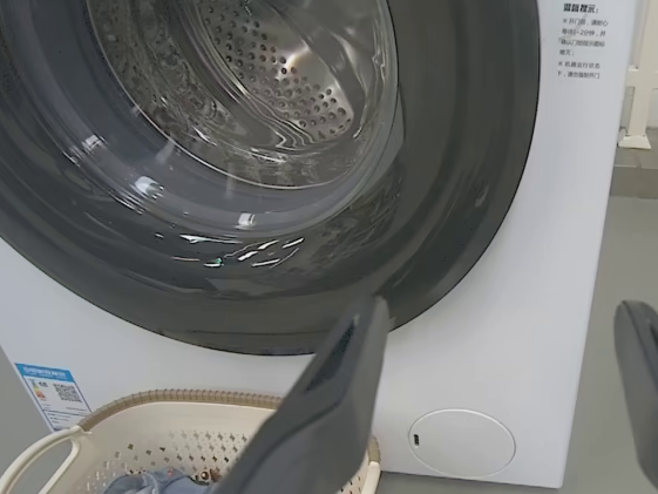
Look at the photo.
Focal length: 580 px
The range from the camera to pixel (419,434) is 58.6 cm.
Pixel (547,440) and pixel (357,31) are 40.8 cm apart.
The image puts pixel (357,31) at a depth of 42.4 cm.
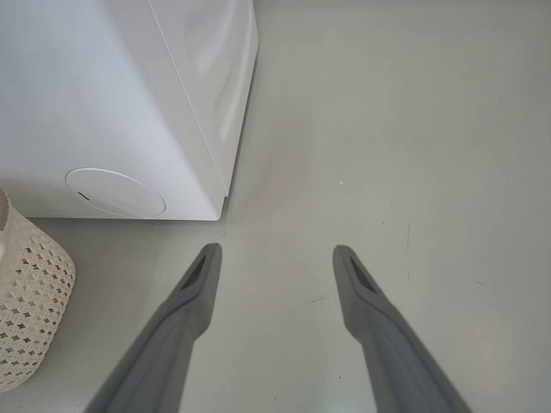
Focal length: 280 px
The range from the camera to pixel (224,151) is 36.5 cm.
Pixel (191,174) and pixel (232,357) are 19.6 cm apart.
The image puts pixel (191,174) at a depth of 27.5 cm.
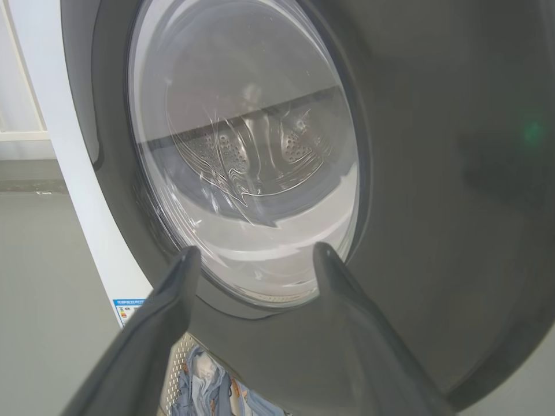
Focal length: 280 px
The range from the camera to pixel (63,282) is 73.4 cm.
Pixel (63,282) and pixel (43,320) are 12.5 cm apart.
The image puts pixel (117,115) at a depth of 35.1 cm.
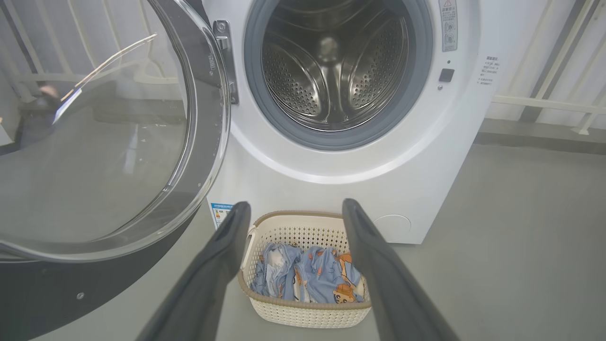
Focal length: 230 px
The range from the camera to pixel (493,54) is 37.7 cm.
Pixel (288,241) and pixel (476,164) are 99.2 cm apart.
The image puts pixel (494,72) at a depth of 39.2 cm.
